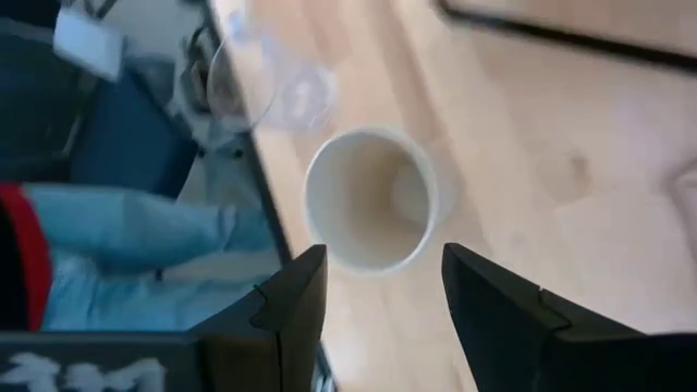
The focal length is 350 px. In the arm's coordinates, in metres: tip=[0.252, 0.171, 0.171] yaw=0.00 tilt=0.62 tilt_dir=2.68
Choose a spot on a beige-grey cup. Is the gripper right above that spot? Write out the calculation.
Beige-grey cup: at (370, 201)
Spot straight below the gripper: (496, 204)
Offset right in the picture ≈ -0.077 m
Offset up in the picture ≈ 0.002 m
Picture right, in the arm's axes = (cos(yaw), sin(yaw)) = (cos(0.00), sin(0.00)) = (1.000, 0.000)
Picture up, in the arm's axes = (-sin(yaw), cos(yaw)) = (0.000, 1.000)
Move = offset right × picture right + offset up × picture up = -0.077 × (1.000, 0.000) + 0.002 × (0.000, 1.000) = (-0.077, 0.002) m
Goal = tip + move = (0.252, 0.171) + (-0.077, 0.002) = (0.175, 0.173) m
Distance to move = √((-0.077)² + 0.002²) = 0.077 m
Lined up (within 0.02 m)? 0.077 ≥ 0.02, so no
